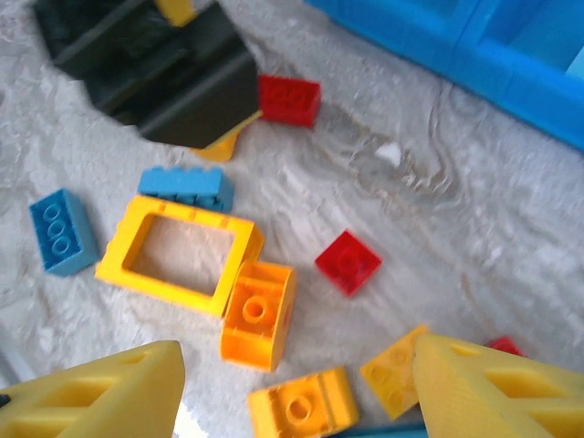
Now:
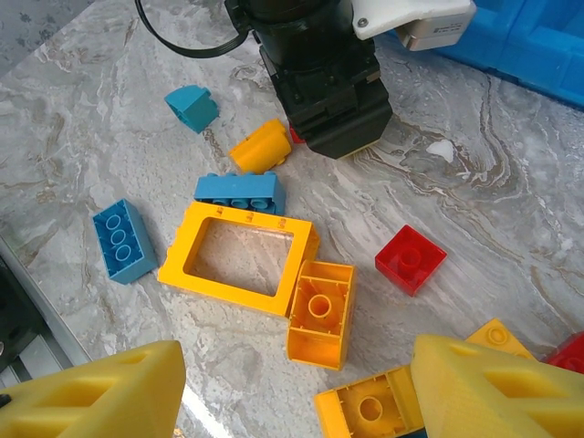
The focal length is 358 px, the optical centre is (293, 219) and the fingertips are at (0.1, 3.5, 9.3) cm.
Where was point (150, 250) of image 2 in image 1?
[91, 243]
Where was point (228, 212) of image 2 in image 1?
[171, 208]
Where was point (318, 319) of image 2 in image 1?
[253, 321]
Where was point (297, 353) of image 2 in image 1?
[231, 354]
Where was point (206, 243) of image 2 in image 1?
[151, 237]
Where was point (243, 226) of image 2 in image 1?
[186, 223]
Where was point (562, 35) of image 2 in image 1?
[506, 50]
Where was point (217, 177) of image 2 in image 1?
[162, 171]
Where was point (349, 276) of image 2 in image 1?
[285, 280]
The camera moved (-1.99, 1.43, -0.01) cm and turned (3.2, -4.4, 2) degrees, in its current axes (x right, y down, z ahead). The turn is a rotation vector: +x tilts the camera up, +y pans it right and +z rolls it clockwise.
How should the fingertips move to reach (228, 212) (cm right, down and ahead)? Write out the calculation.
Same point in image 1: (171, 208)
Lens distortion: small
Corrected for the turn = (171, 208) rotated by (-3.2, 4.4, -2) degrees = (201, 232)
Parallax in x = 201 - 228 = -27 px
Pixels from centre = 201 - 293 = -92 px
Depth = (focal length * move right - pixels from centre * move ahead) / parallax = (358 * (-1.99) - (-92) * (-0.01)) / (-27) = (-712.42 - 0.92) / (-27) = -713.34 / (-27) = 26.4 cm
Right of the camera = (x - centre x) * depth / focal length = (228 - 293) * 26.4 / 358 = -4.8 cm
Down from the camera = (y - centre y) * depth / focal length = (212 - 219) * 26.4 / 358 = -0.5 cm
From the fingertips = (right, down, depth) - fingertips = (-4.8, -0.5, 26.4) - (0.1, 3.5, 9.3) = (-4.9, -4.0, 17.1) cm
Is that point where the fingertips would close? no
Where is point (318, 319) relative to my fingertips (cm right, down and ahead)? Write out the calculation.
Same point in image 1: (253, 321)
Lens distortion: small
Corrected for the turn = (253, 321) rotated by (-3.2, 4.4, -2) degrees = (284, 343)
Parallax in x = 284 - 318 = -34 px
Pixels from centre = 284 - 293 = -9 px
Depth = (focal length * move right - pixels from centre * move ahead) / parallax = (358 * (-1.99) - (-9) * (-0.01)) / (-34) = (-712.42 - 0.09) / (-34) = -712.51 / (-34) = 21.0 cm
Right of the camera = (x - centre x) * depth / focal length = (318 - 293) * 21.0 / 358 = 1.5 cm
Down from the camera = (y - centre y) * depth / focal length = (319 - 219) * 21.0 / 358 = 5.9 cm
From the fingertips = (right, down, depth) - fingertips = (1.5, 5.9, 21.0) - (0.1, 3.5, 9.3) = (1.4, 2.4, 11.7) cm
Is that point where the fingertips would close? no
